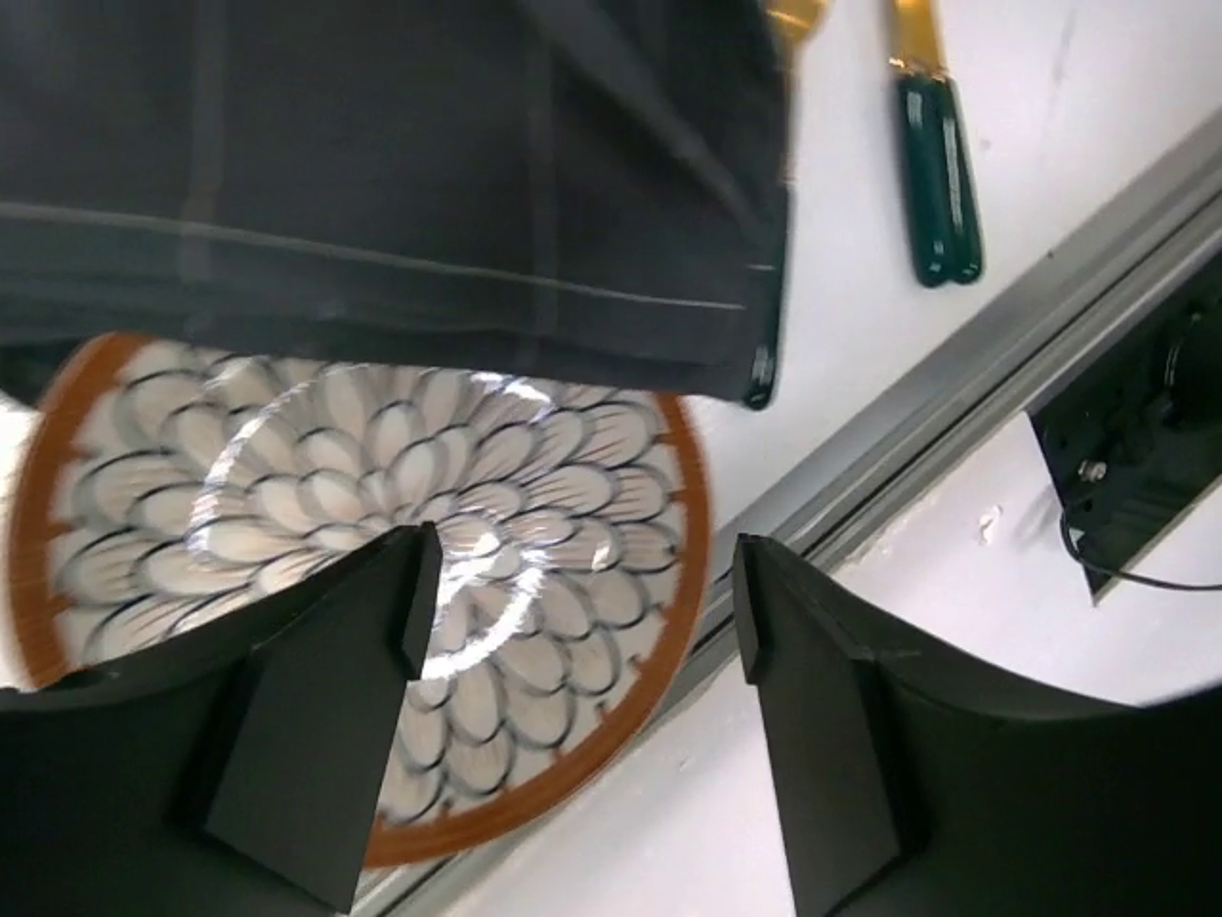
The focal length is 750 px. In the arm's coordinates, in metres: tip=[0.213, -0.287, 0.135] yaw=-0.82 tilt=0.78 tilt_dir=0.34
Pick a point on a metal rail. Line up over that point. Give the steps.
Metal rail: pixel (993, 325)
Going straight down, the gripper lands at: (467, 456)
Gap right in the picture: about 0.239 m
Gap up in the picture: about 0.046 m
Picture right, in the arm's axes = (cos(yaw), sin(yaw)) = (cos(-0.82), sin(-0.82)) = (0.682, -0.731)
Picture up, in the arm's axes = (-sin(yaw), cos(yaw)) = (0.731, 0.682)
Move = gap right * picture right + gap up * picture up = 0.239 * (0.682, -0.731) + 0.046 * (0.731, 0.682) = (0.197, -0.143) m
Goal = tip + move = (0.213, -0.287) + (0.197, -0.143) = (0.410, -0.430) m
Length of the move = sqrt(0.197^2 + (-0.143)^2) = 0.243 m
Lined up to begin with (within 0.02 m)? 0.243 >= 0.02, so no
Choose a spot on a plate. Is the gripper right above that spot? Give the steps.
Plate: pixel (354, 469)
Going straight down, the gripper lands at: (467, 456)
Gap right in the picture: about -0.037 m
Gap up in the picture: about -0.003 m
Picture right, in the arm's axes = (cos(yaw), sin(yaw)) = (cos(-0.82), sin(-0.82)) = (0.682, -0.731)
Picture up, in the arm's axes = (-sin(yaw), cos(yaw)) = (0.731, 0.682)
Move = gap right * picture right + gap up * picture up = -0.037 * (0.682, -0.731) + (-0.003) * (0.731, 0.682) = (-0.027, 0.025) m
Goal = tip + move = (0.213, -0.287) + (-0.027, 0.025) = (0.186, -0.262) m
Length of the move = sqrt((-0.027)^2 + 0.025^2) = 0.037 m
Lined up (within 0.02 m)? 0.037 >= 0.02, so no
